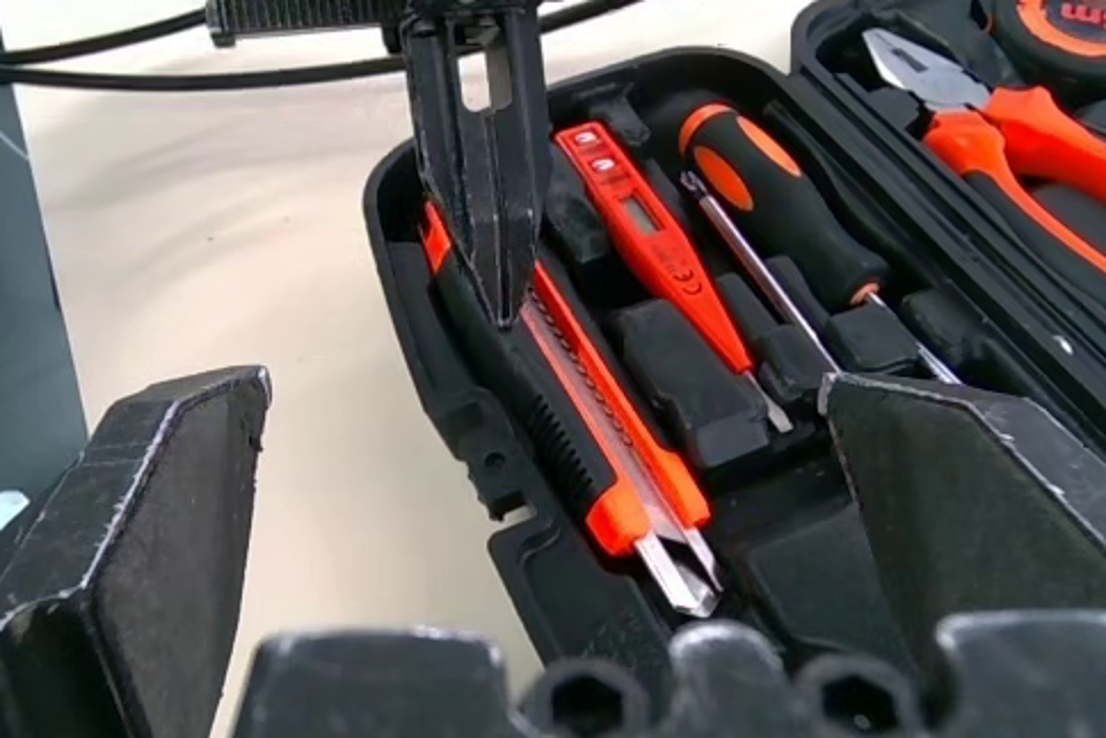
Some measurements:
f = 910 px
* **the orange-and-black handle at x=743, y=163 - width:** 0.9 inches
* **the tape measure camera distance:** 11.2 inches
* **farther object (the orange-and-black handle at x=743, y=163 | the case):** The orange-and-black handle
